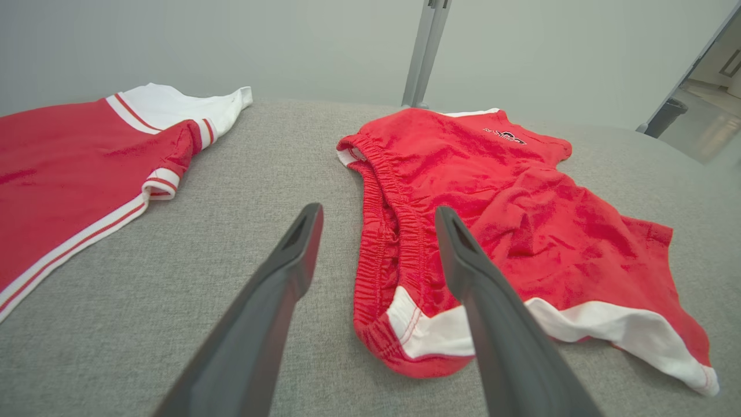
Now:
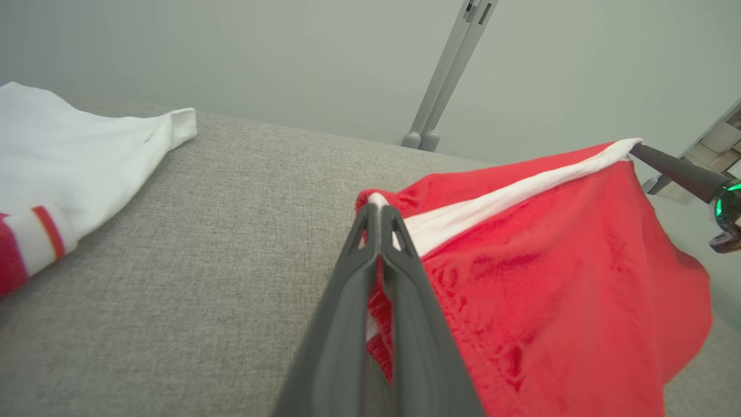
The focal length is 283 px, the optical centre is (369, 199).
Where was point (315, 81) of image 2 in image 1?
[320, 74]
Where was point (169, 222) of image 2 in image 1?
[251, 136]
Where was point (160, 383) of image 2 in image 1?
[262, 182]
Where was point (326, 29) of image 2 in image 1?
[323, 32]
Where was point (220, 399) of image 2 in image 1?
[287, 186]
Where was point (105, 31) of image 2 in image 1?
[167, 56]
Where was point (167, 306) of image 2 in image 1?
[259, 162]
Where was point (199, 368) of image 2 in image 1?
[277, 178]
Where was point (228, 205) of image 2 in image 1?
[277, 130]
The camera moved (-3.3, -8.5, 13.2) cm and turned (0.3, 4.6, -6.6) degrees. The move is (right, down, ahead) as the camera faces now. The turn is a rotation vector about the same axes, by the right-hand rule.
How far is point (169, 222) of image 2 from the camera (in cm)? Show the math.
Match in image 1: (251, 136)
Lens distortion: small
With the camera's turn undone = (251, 136) rotated by (-0.3, -4.6, 6.6) degrees = (232, 120)
Shift in y = 120 - 222 = -102 px
Pixels from centre = 120 - 199 = -79 px
Depth = (focal length * move down - pixels from centre * move ahead) / shift = (283 * (-8.5) - (-79) * 13.2) / (-102) = (-2405.5 - (-1042.8)) / (-102) = -1362.7 / (-102) = 13.4 cm
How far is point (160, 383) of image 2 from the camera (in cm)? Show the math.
Match in image 1: (262, 182)
Lens distortion: too large to triangulate
Estimated depth ~ 9.1 cm
